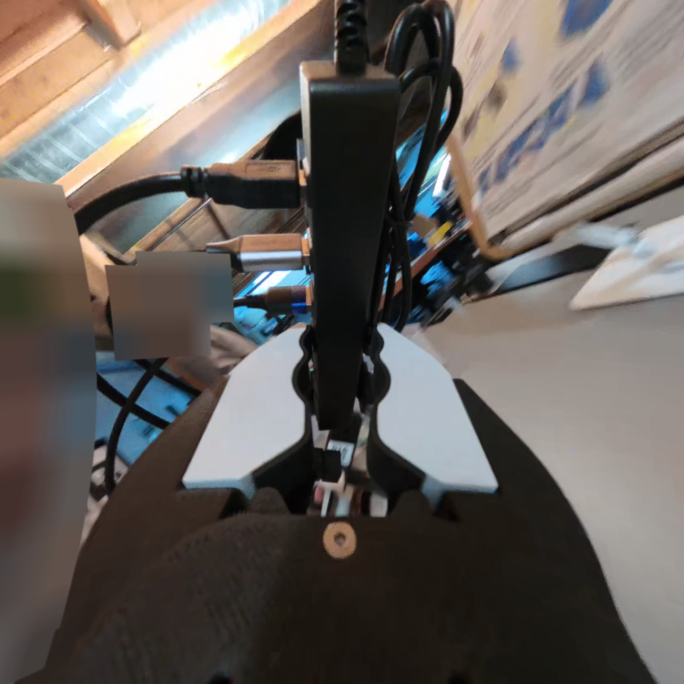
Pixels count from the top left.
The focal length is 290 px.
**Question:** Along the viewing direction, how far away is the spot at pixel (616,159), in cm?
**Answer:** The z-distance from the camera to the spot at pixel (616,159) is 25.9 centimetres.

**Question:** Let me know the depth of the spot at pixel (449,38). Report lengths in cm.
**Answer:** The spot at pixel (449,38) appears at a camera distance of 8.2 centimetres.

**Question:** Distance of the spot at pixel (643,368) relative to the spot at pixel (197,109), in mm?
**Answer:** The Euclidean distance from the spot at pixel (197,109) to the spot at pixel (643,368) measures 3067 millimetres.

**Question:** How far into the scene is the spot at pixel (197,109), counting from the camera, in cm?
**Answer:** The spot at pixel (197,109) is at a depth of 225.6 centimetres.

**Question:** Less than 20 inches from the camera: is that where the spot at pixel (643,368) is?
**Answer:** Yes.

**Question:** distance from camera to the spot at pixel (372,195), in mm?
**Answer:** The spot at pixel (372,195) appears at a camera distance of 76 millimetres.

